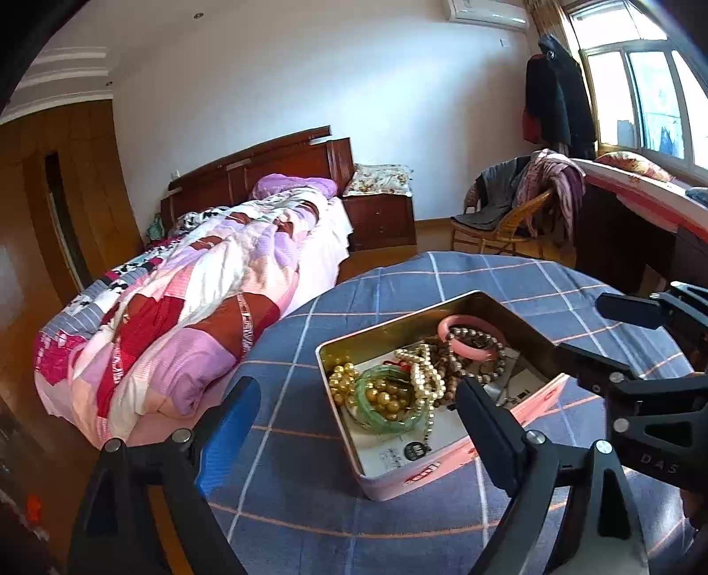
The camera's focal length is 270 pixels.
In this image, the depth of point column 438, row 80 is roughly 5.4 feet.
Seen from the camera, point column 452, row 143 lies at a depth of 6.4 feet.
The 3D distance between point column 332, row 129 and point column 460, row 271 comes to 7.1 feet.
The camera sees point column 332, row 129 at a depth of 6.4 feet.
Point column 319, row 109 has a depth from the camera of 6.1 feet.
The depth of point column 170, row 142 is 6.5 feet.
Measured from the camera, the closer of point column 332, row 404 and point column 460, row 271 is point column 332, row 404.
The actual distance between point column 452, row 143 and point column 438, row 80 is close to 2.0 feet.
